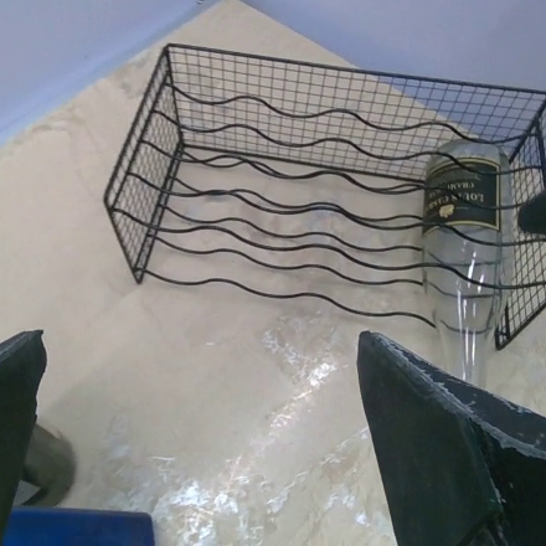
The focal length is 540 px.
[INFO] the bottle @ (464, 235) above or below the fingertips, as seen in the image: above
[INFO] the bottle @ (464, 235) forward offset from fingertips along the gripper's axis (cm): 25.7
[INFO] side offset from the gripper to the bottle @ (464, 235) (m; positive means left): -0.226
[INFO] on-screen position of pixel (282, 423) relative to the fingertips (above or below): below
